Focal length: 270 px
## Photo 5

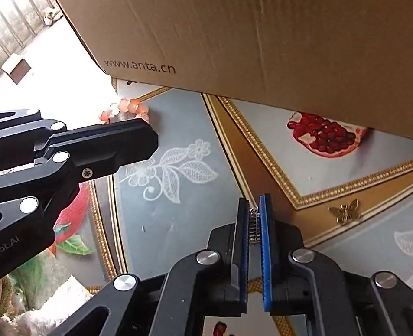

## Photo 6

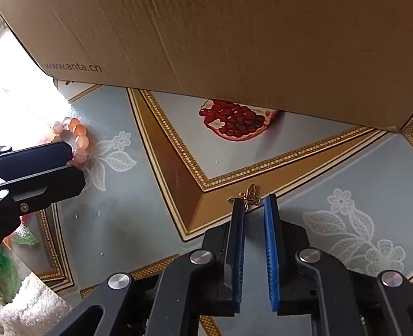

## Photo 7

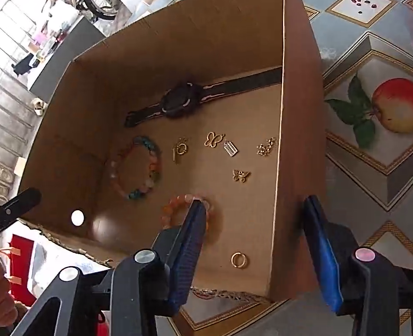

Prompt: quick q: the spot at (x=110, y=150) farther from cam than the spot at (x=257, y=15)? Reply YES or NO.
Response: YES.

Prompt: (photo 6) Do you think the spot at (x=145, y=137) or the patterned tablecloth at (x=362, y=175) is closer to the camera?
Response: The patterned tablecloth at (x=362, y=175).

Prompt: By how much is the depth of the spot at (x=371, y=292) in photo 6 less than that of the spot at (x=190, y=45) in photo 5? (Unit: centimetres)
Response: 7.3cm.

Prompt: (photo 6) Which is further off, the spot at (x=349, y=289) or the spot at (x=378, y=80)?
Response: The spot at (x=378, y=80).

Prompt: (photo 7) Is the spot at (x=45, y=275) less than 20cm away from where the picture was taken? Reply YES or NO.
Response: NO.

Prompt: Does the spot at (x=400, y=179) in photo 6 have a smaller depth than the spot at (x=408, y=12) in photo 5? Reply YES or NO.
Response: NO.

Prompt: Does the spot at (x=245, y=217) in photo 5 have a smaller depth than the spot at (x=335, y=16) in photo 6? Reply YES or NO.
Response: NO.

